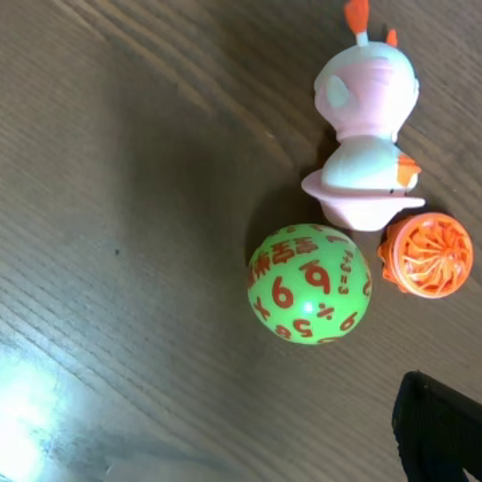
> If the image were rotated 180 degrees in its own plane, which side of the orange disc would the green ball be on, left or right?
right
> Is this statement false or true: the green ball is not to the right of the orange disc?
true
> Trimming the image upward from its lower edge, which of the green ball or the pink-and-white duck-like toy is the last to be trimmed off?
the pink-and-white duck-like toy
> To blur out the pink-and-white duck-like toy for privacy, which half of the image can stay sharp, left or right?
left
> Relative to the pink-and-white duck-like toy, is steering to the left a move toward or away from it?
away from
